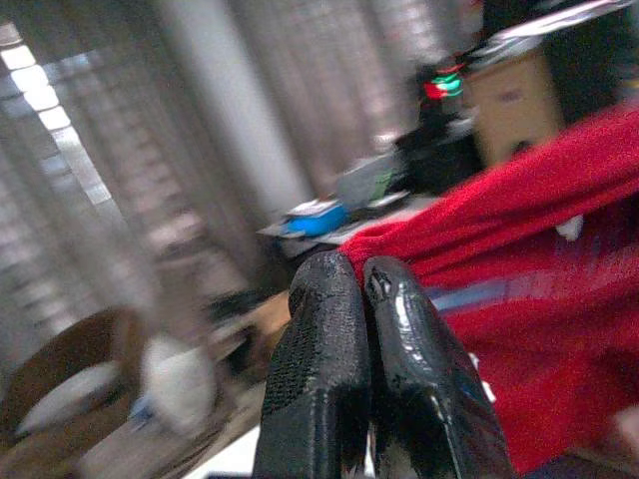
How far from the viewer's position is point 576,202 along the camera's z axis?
11.1cm

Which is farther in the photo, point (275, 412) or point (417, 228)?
point (417, 228)

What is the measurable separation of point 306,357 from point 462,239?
0.066 m

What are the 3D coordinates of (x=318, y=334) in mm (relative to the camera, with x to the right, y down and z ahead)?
(0, 15, 64)

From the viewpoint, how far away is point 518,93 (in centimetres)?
92.5

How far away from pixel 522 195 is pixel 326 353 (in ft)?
0.251

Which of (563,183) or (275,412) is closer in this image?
(275,412)

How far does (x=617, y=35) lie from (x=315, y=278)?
1208 mm

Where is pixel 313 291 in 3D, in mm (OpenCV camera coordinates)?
(-1, 10, 74)

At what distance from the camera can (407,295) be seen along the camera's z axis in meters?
0.072

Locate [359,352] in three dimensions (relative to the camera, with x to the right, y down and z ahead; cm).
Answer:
(0.6, 1.7, 6.2)

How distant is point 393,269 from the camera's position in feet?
0.264

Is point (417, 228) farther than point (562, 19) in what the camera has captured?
No

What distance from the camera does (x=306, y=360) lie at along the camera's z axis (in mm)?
60

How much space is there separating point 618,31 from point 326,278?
1207mm

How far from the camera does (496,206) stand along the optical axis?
0.107 meters

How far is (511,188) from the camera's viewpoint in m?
0.107

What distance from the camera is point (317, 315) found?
0.223ft

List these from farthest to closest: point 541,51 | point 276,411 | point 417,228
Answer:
point 541,51
point 417,228
point 276,411

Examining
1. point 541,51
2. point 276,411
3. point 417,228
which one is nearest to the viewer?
point 276,411

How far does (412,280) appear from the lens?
0.256 feet

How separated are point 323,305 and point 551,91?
102.9 cm

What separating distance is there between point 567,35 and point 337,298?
109.1 centimetres
